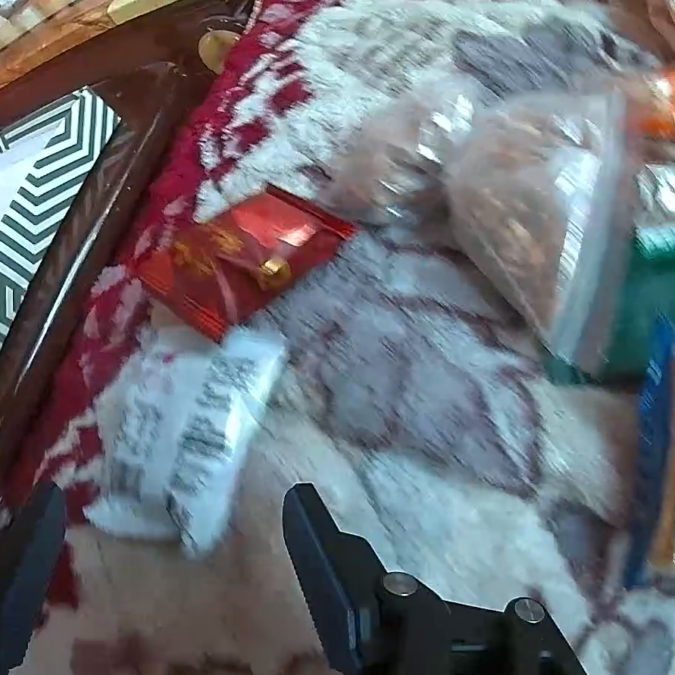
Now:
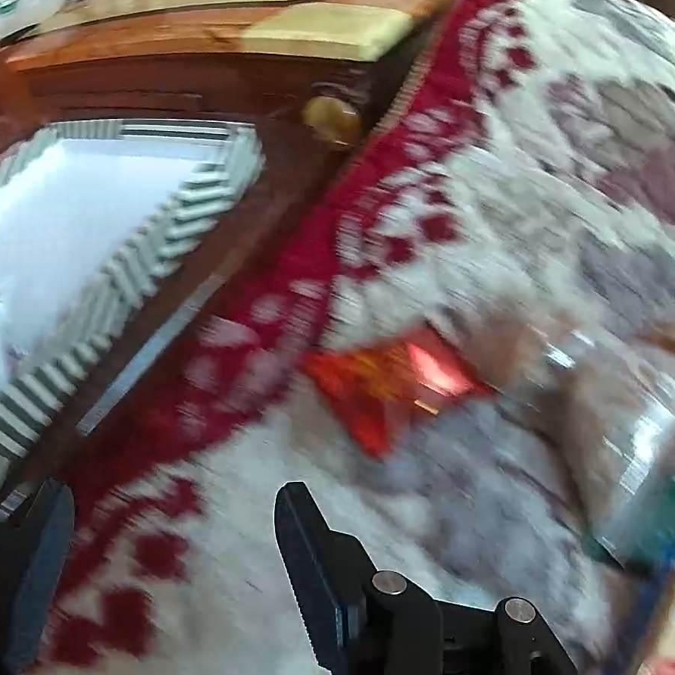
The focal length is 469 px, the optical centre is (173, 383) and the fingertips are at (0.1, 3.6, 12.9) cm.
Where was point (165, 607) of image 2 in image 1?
[86, 552]
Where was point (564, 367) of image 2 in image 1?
[429, 161]
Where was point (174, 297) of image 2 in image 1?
[60, 265]
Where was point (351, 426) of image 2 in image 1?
[181, 315]
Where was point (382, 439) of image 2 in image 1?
[222, 317]
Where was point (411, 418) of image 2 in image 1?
[256, 285]
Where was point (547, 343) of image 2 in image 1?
[404, 145]
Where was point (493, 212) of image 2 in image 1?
[348, 57]
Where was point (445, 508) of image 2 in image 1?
[323, 371]
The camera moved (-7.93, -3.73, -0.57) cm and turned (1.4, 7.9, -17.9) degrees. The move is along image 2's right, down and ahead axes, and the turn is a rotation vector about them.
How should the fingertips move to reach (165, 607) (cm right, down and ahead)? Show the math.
In image 1: (86, 552)
Lens distortion: significant, but it mostly cancels in the depth
Without the rotation = (86, 552) rotated by (-1.4, -7.9, 17.9) degrees = (-36, 525)
Disparity in x = -36 - 165 = -201 px
Pixels from centre = -36 - 173 = -209 px
Depth = (focal length × move right - pixels from centre × move ahead) / disparity = (469 × (-7.93) - (-209) × (-0.57)) / (-201) = (-3719.17 - 119.13) / (-201) = -3838.3 / (-201) = 19.1 cm
Right of the camera ≈ -0.3 cm
Down from the camera ≈ 10.0 cm
From the fingertips = (right, down, depth) - fingertips = (-0.3, 10.0, 19.1) - (0.1, 3.6, 12.9) = (-0.4, 6.4, 6.2) cm
Between the fingers? no
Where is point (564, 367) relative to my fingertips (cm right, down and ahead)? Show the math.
In image 1: (429, 161)
Lens distortion: too large to triangulate
Depth ≈ 14.4 cm
Right of the camera ≈ 16.3 cm
Down from the camera ≈ -0.6 cm
From the fingertips = (right, down, depth) - fingertips = (16.3, -0.6, 14.4) - (0.1, 3.6, 12.9) = (16.2, -4.2, 1.5) cm
Between the fingers? no
